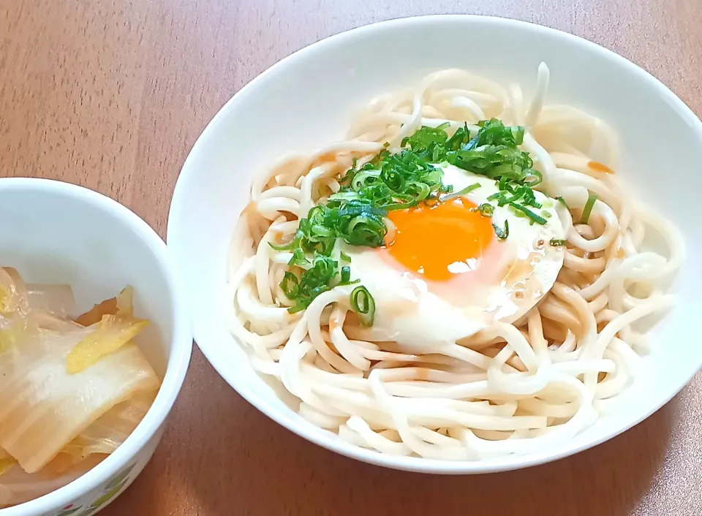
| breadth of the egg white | 3in. |
